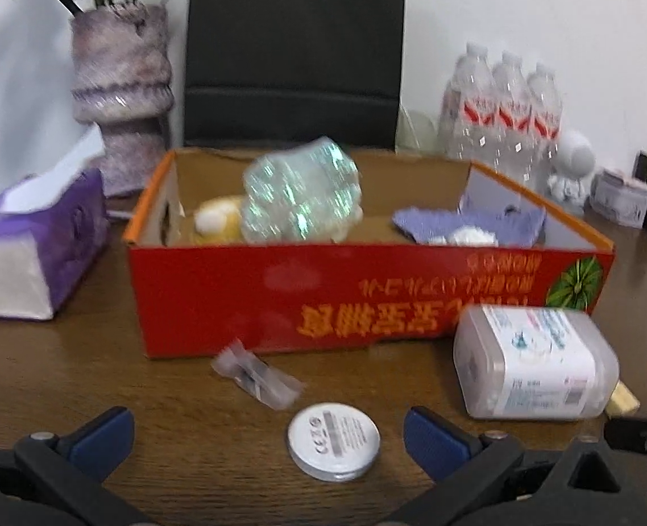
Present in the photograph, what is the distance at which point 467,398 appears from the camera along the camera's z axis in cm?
20.5

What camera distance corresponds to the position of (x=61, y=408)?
0.580 feet

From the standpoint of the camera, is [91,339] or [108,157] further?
[108,157]

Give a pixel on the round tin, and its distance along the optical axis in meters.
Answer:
[333, 448], 0.169 meters

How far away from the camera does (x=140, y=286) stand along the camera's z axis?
0.195 meters

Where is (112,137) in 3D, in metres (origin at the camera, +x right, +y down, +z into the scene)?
(-0.254, -0.161, 0.462)

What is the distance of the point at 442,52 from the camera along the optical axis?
565 mm

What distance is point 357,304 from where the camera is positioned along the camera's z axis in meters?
0.228

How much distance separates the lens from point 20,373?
0.634ft

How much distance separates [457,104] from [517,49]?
6.54 inches

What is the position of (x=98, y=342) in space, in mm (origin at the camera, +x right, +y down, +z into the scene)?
(-135, 46, 228)

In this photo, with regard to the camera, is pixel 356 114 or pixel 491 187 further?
pixel 356 114

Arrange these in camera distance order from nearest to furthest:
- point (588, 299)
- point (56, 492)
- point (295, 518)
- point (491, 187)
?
point (56, 492), point (295, 518), point (588, 299), point (491, 187)

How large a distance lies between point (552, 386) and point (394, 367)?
9.1cm

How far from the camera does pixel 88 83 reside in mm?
415

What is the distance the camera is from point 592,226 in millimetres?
572

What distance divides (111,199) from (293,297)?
353mm

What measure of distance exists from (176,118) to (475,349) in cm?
50.9
